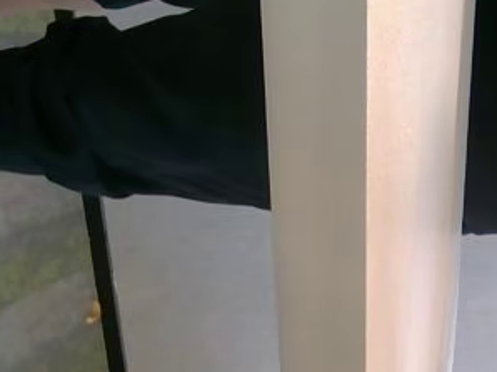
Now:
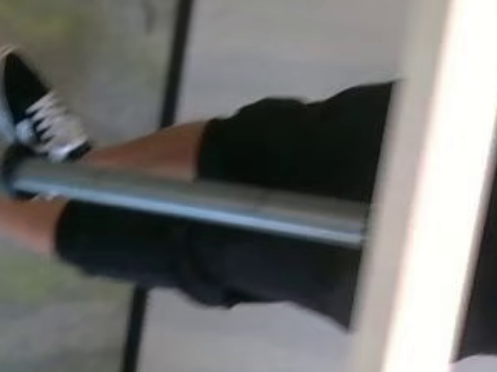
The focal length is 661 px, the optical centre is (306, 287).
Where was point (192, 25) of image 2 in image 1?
out of view
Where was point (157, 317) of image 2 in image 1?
hidden
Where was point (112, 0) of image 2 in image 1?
out of view
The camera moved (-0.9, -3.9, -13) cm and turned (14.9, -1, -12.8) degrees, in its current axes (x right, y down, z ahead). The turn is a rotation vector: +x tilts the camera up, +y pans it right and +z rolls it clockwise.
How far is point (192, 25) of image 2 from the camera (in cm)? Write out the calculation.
In image 1: out of view, so can't triangulate
Depth: about 147.6 cm
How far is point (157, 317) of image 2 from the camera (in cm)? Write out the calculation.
In image 1: hidden, so can't triangulate
Depth: about 149.6 cm
